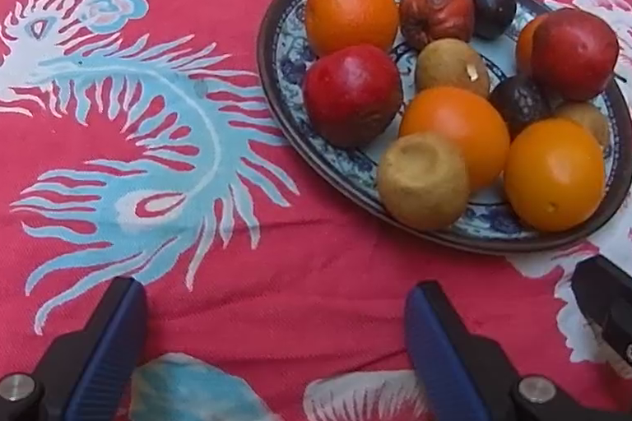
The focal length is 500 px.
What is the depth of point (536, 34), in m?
0.150
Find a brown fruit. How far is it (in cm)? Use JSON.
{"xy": [438, 9], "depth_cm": 16.9}
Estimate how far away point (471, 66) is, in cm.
15.3
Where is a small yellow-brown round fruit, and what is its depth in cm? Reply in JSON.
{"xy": [424, 172], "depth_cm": 11.7}
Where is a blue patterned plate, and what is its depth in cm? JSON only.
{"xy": [488, 228], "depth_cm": 13.9}
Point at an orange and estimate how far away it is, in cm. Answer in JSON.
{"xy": [556, 161], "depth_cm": 12.5}
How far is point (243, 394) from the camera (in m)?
0.115
